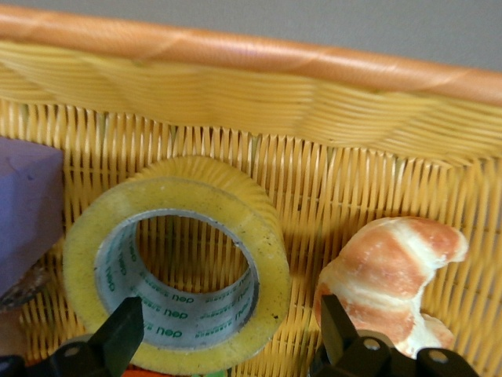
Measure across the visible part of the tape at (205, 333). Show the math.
True size: about 10.8 cm
Opposite edges: (67, 294), (283, 243)
Size in pixels = sqrt((283 - 67)^2 + (294 - 243)^2) = 222 px
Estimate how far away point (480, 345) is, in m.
0.18
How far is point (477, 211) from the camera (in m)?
0.17
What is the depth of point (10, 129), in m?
0.17
